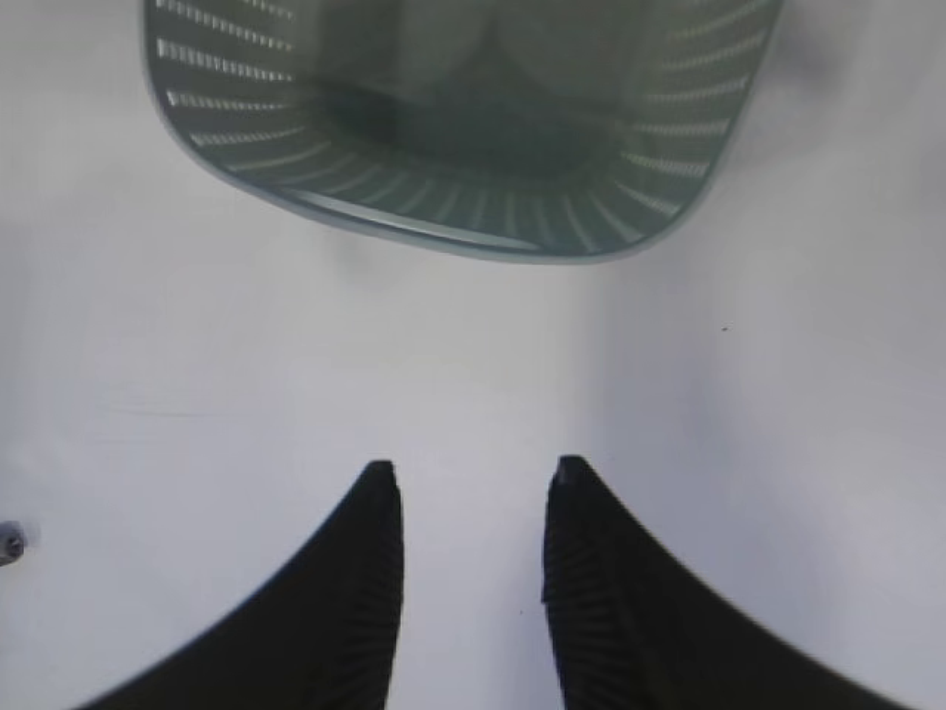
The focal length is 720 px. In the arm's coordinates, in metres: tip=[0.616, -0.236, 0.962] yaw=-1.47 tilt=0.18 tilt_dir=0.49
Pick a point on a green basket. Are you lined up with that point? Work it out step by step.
Green basket: pixel (513, 129)
Spot straight below the gripper: (490, 286)
Gap right in the image ≈ 0.008 m
Gap up in the image ≈ 0.058 m
Image right, in the arm's axes = (cos(yaw), sin(yaw)) = (cos(-1.47), sin(-1.47)) = (0.101, -0.995)
Image up, in the arm's axes = (-sin(yaw), cos(yaw)) = (0.995, 0.101)
Move = gap right × image right + gap up × image up = 0.008 × (0.101, -0.995) + 0.058 × (0.995, 0.101) = (0.059, -0.002) m
Goal = tip + move = (0.616, -0.236) + (0.059, -0.002) = (0.675, -0.238) m
Distance to move = √(0.059² + (-0.002)²) = 0.059 m
Lined up (within 0.02 m)? 0.059 ≥ 0.02, so no
